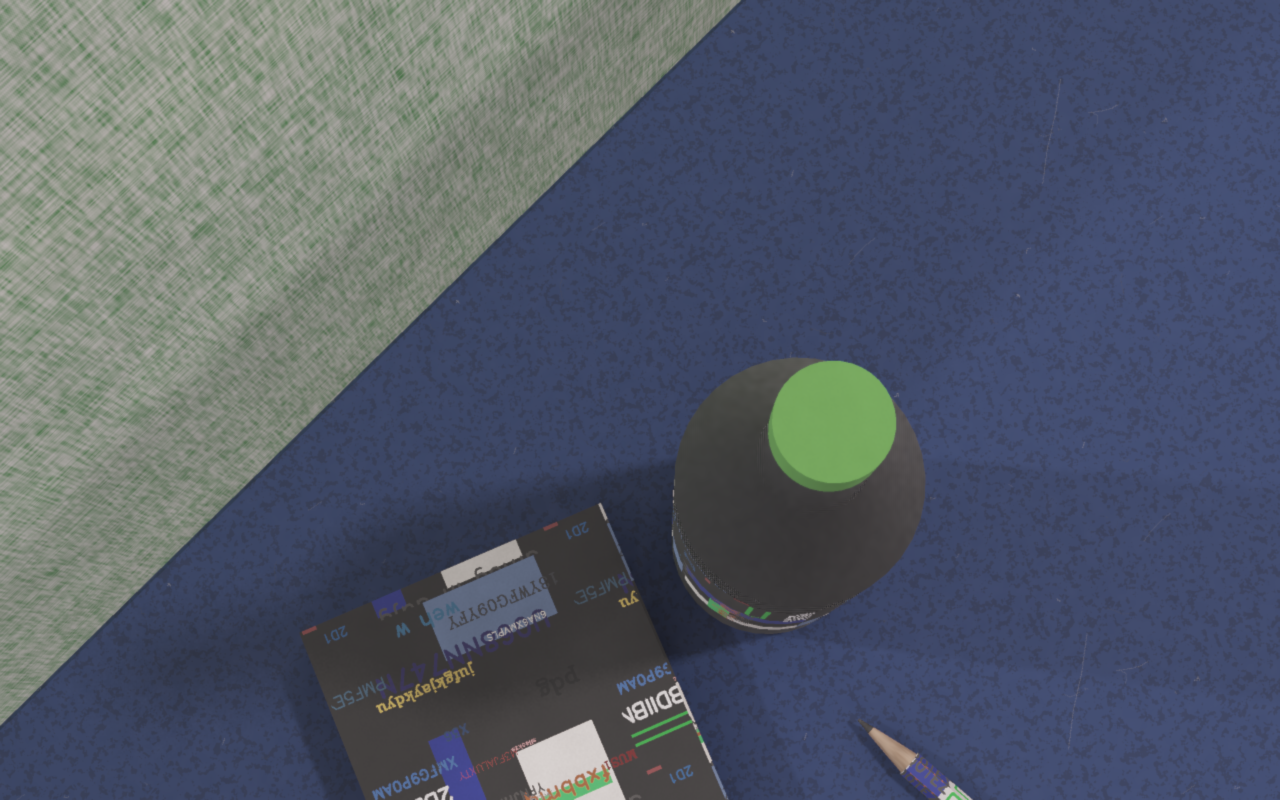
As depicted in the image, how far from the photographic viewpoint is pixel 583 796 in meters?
0.711

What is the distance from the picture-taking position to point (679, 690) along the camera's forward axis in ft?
2.355

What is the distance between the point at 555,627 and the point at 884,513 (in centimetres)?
22.0

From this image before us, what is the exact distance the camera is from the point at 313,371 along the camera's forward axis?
1269 millimetres

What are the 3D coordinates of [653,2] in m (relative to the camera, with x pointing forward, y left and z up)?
(1.238, -0.009, 0.263)

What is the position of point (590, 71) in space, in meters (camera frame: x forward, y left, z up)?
(1.245, 0.033, 0.219)

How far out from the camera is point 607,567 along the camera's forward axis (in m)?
0.725

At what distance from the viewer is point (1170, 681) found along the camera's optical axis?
73.7cm

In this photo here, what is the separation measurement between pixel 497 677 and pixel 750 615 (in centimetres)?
12.7

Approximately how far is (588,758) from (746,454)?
23.3 cm

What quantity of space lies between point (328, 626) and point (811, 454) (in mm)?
325

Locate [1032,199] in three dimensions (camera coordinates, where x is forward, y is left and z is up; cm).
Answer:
(77.1, -16.2, 8.3)

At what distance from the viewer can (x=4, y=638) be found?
1181mm

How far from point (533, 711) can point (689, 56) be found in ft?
0.913

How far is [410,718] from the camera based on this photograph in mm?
716

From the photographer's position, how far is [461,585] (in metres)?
0.725

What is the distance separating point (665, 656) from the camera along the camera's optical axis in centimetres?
72.0

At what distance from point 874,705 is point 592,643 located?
4.54 inches
